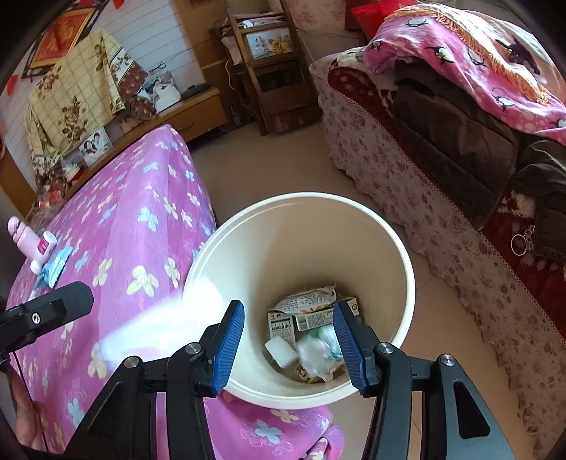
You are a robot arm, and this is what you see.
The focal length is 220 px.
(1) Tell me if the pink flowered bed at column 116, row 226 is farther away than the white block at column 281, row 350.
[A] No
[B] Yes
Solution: A
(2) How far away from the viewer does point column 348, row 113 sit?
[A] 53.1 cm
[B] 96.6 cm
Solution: A
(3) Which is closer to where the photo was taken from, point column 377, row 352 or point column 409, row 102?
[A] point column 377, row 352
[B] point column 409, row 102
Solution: A
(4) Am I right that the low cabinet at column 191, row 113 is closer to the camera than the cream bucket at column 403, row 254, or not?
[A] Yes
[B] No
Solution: B
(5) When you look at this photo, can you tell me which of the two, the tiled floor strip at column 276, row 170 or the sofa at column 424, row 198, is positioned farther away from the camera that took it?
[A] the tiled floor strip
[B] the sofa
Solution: A
